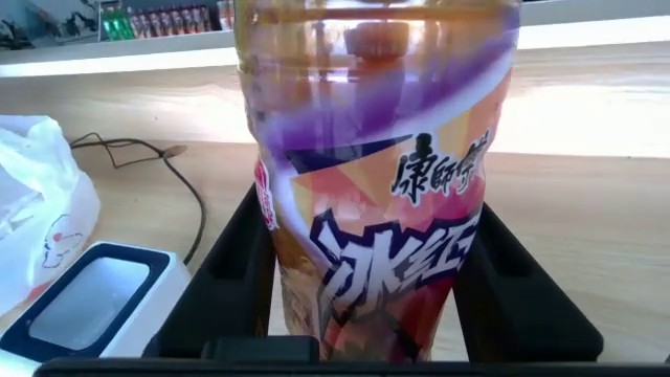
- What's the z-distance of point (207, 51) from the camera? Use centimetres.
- 38.7 cm
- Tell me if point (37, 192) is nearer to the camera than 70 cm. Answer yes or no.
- yes
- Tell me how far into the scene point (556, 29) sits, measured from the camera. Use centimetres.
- 26.8 cm
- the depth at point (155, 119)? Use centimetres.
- 54.2 cm
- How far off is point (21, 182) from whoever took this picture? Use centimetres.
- 36.5 cm
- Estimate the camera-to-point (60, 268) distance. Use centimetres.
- 35.2 cm
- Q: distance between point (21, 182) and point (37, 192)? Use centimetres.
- 2.2 cm
